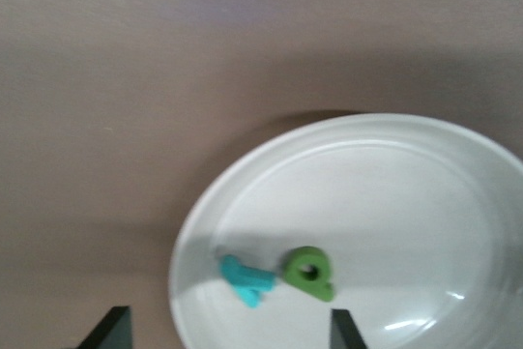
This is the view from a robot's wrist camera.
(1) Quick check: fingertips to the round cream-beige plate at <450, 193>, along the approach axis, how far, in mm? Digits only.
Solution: 28
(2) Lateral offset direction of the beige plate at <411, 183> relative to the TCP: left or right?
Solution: right
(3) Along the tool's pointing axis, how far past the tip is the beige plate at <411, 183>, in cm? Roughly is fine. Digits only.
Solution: 3
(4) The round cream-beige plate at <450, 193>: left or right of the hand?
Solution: right
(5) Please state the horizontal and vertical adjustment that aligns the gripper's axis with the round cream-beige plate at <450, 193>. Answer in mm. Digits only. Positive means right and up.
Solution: (107, 52)
